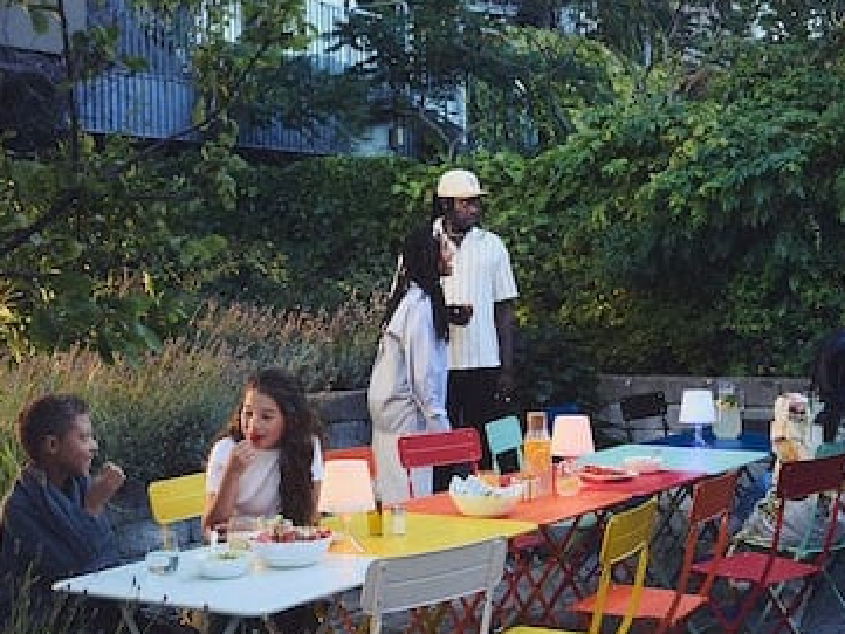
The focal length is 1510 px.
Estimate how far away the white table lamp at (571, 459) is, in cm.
583.6
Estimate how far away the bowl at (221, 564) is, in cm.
401.6
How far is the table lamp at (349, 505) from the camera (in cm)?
463.7
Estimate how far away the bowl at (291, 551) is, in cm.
412.1
